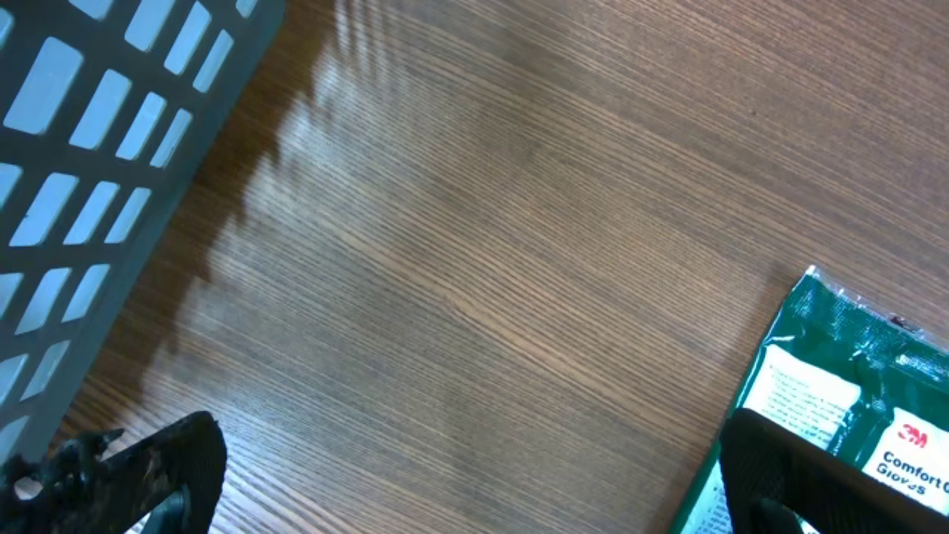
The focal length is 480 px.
Estimate the left/right move needed to align the gripper with the green glove pack. Measure in mm. Tell me briefly.
About 193 mm to the right.
Along the gripper's pointing direction, would the green glove pack lie beyond a 72 mm advance?
yep
